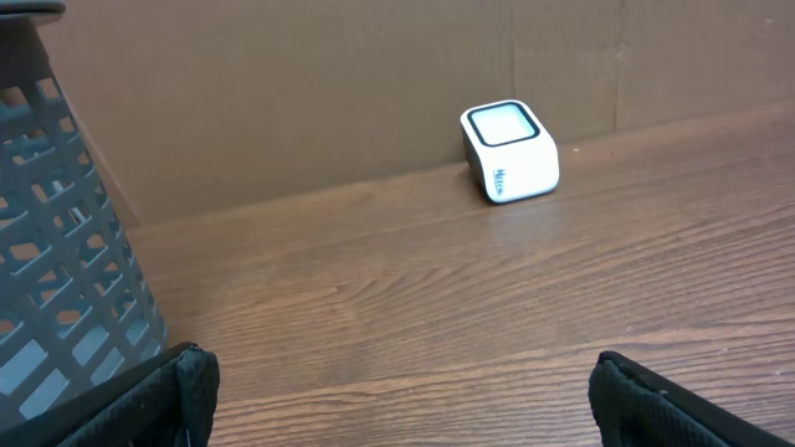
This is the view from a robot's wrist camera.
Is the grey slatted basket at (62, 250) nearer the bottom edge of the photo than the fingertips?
No.
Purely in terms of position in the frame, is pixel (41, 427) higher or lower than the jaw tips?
Pixel (41, 427) is lower in the frame.
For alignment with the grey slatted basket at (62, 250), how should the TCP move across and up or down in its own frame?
Move the gripper 196mm left and 44mm down.
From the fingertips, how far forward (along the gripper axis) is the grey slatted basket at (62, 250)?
Still 132mm.
